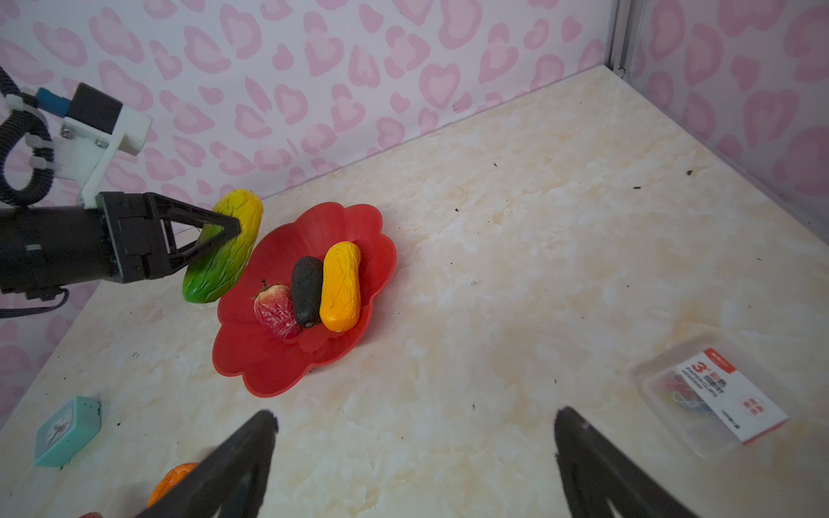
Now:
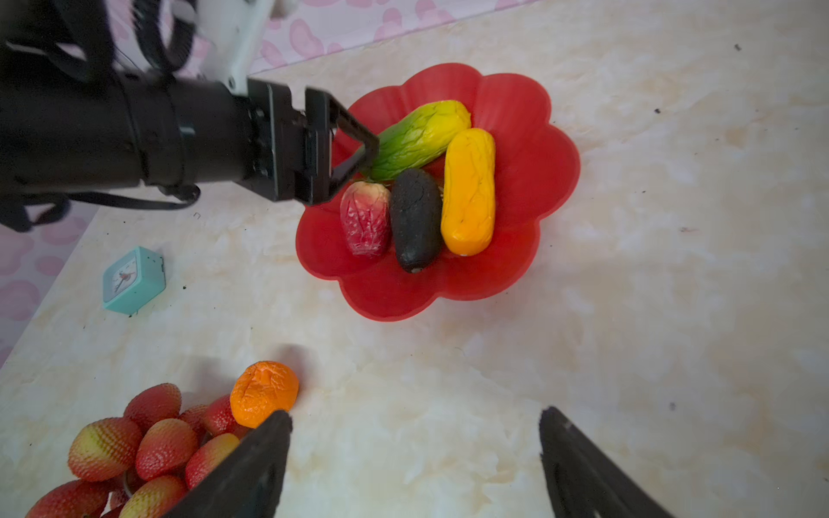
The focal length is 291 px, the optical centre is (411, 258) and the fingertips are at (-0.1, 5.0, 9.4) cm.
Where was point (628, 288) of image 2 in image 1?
[444, 330]
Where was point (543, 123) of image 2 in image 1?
[378, 233]
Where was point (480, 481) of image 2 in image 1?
[354, 512]
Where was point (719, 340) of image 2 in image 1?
[496, 351]
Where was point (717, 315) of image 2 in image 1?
[494, 335]
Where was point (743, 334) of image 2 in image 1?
[508, 343]
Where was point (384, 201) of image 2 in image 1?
[285, 292]
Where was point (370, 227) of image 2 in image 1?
[282, 312]
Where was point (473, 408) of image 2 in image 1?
[349, 453]
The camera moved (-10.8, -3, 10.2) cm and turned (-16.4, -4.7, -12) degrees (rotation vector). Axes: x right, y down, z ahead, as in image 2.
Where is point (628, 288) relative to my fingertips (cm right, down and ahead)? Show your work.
Match in image 1: (444, 330)
Lens distortion: small
Without the rotation = (444, 330) rotated by (16.4, 4.7, 12) degrees = (460, 254)
Disparity in x = 460 - 628 = -168 px
Pixels from centre = 460 - 411 = 49 px
Depth = (focal length * move right - pixels from centre * move ahead) / disparity = (291 * (-10.8) - 49 * 10.2) / (-168) = (-3142.8 - 499.8) / (-168) = -3642.6 / (-168) = 21.7 cm
Right of the camera = (x - centre x) * depth / focal length = (628 - 411) * 21.7 / 291 = 16.2 cm
Down from the camera = (y - centre y) * depth / focal length = (288 - 258) * 21.7 / 291 = 2.2 cm
Offset = (right, down, depth) - fingertips = (16.2, 2.2, 21.7) - (-0.1, 5.0, 9.4) = (16.3, -2.8, 12.3) cm
Would the fingertips close on that exact spot? no
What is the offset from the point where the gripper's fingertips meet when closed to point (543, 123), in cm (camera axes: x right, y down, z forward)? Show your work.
Match in image 1: (378, 233)
Lens distortion: small
Without the rotation = (378, 233) rotated by (16.4, 4.7, 12) degrees = (416, 141)
Disparity in x = 416 - 543 = -127 px
Pixels from centre = 416 - 411 = 5 px
Depth = (focal length * move right - pixels from centre * move ahead) / disparity = (291 * (-10.8) - 5 * 10.2) / (-127) = (-3142.8 - 51) / (-127) = -3193.8 / (-127) = 25.1 cm
Right of the camera ~ 11.4 cm
Down from the camera ~ -10.9 cm
Offset = (right, down, depth) - fingertips = (11.4, -10.9, 25.1) - (-0.1, 5.0, 9.4) = (11.5, -15.9, 15.7) cm
Would the fingertips close on that exact spot? no
